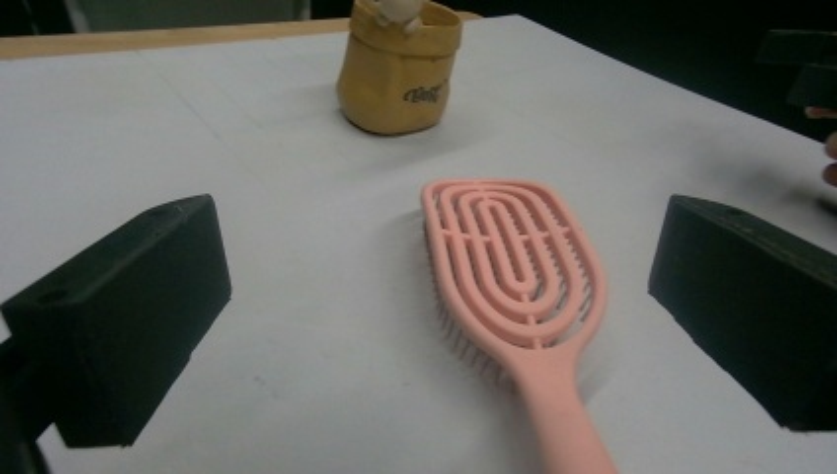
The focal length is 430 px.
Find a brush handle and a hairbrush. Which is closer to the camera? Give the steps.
Brush handle: pixel (573, 451), depth ≈ 13.7 cm
Hairbrush: pixel (522, 287), depth ≈ 17.9 cm
Compare the depths: 13.7 < 17.9
Answer: brush handle
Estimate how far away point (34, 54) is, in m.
0.32
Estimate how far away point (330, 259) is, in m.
0.21
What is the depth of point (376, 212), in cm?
24.8
